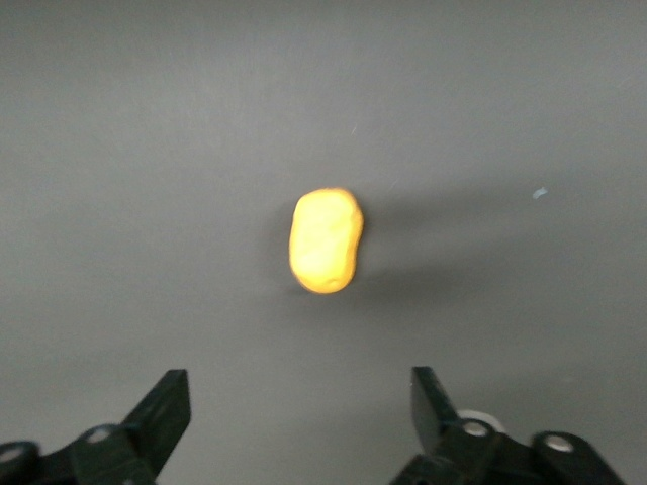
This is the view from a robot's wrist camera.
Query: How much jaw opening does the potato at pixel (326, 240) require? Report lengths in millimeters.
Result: 60 mm
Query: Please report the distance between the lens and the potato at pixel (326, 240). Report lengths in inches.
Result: 12.7 in
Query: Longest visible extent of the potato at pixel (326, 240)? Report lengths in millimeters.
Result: 91 mm
